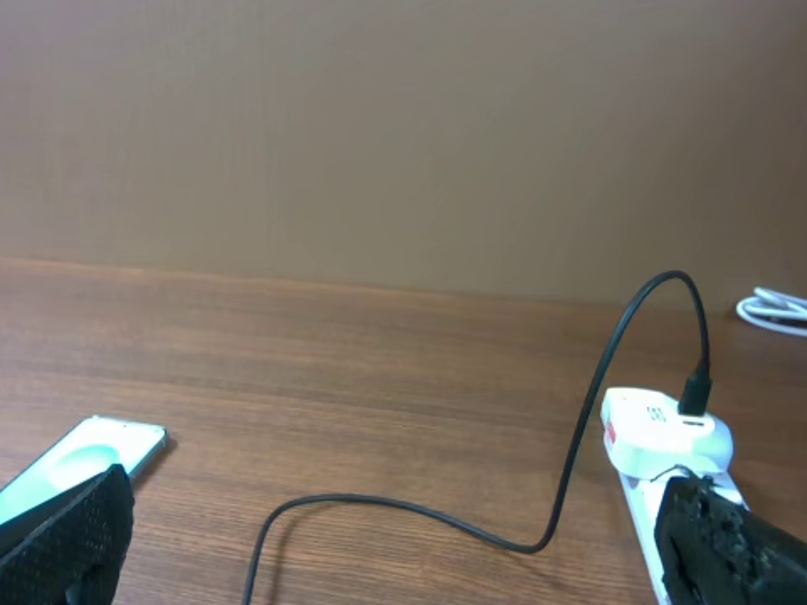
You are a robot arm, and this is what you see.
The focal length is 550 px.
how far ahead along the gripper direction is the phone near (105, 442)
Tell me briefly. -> 0.225 m in the pointing direction.
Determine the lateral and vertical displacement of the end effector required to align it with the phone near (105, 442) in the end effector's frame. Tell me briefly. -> It's 0.201 m left and 0.172 m down.
